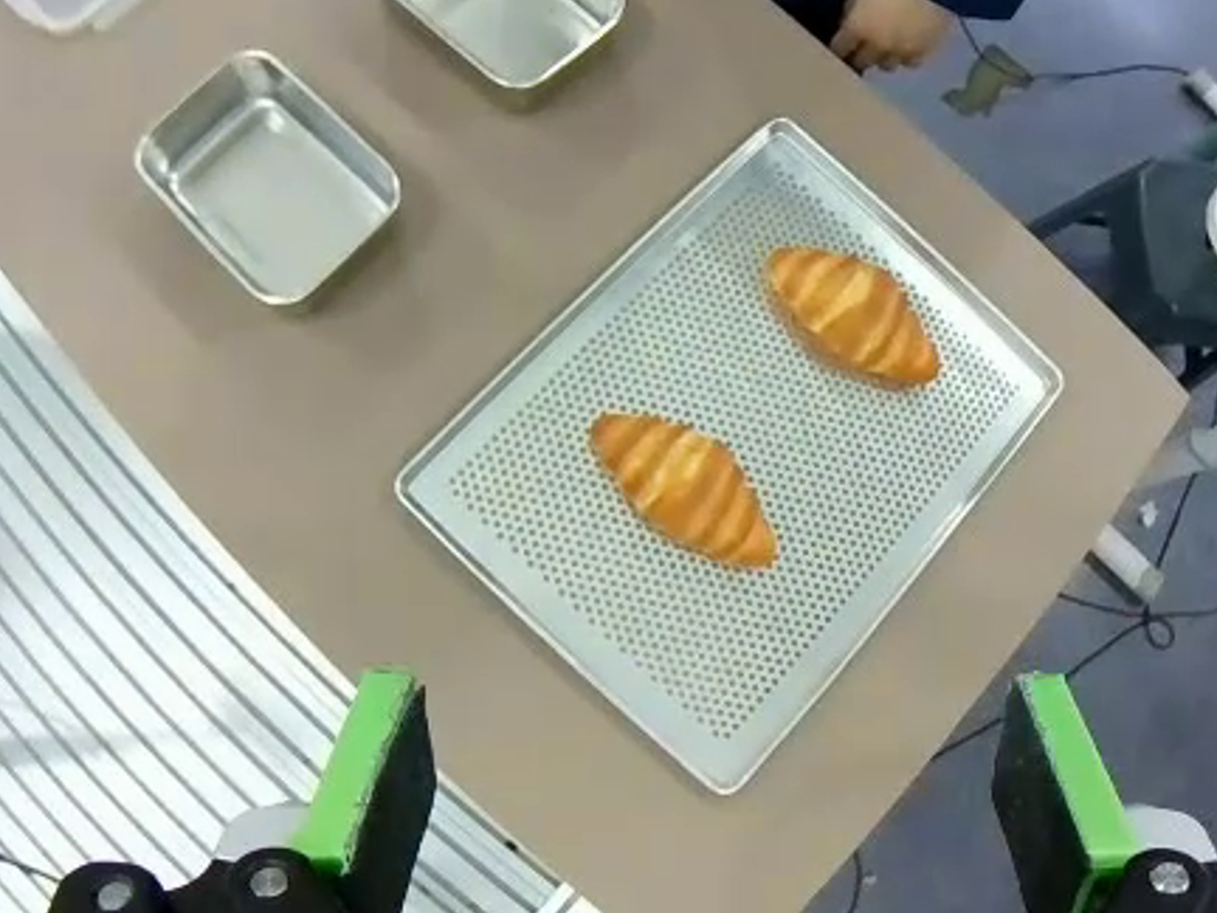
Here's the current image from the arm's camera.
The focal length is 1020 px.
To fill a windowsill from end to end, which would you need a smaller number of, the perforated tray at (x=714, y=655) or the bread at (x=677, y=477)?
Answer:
the perforated tray
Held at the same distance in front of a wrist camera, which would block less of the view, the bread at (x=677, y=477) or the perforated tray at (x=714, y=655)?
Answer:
the bread
